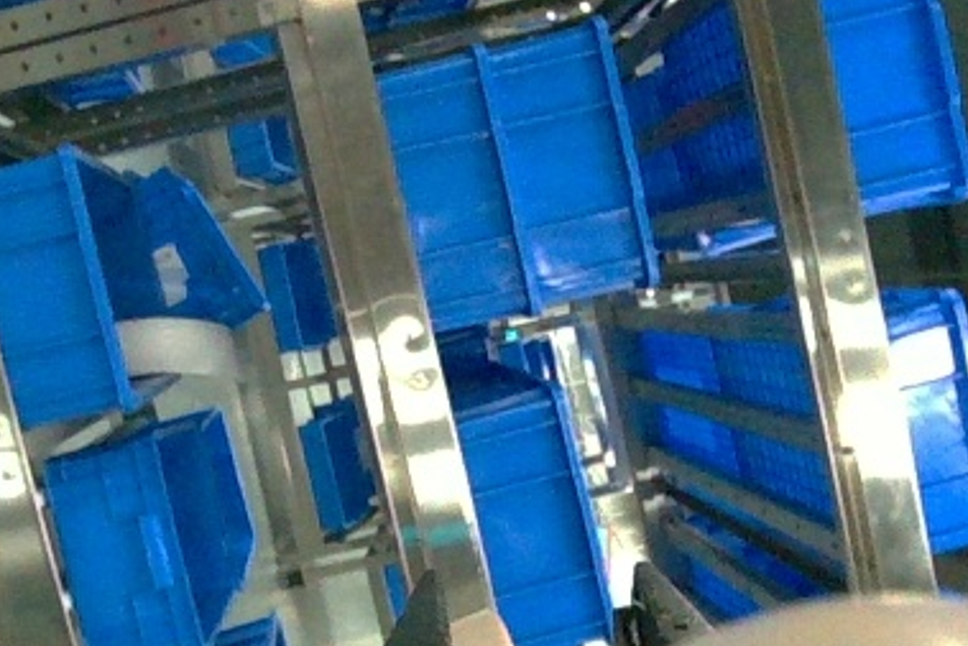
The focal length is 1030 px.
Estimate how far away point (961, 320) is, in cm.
132.3
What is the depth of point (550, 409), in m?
1.320
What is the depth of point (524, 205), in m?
1.324
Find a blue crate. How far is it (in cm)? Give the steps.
Location: (519, 228)
Edge pixels: (490, 49), (549, 308)
Size in pixels = sqrt((549 - 490)^2 + (308 - 49)^2) = 266 px
True size: about 33.7 cm
Distance = focal length * true size / size in pixels = 1030 * 33.7 / 266 = 130.5 cm
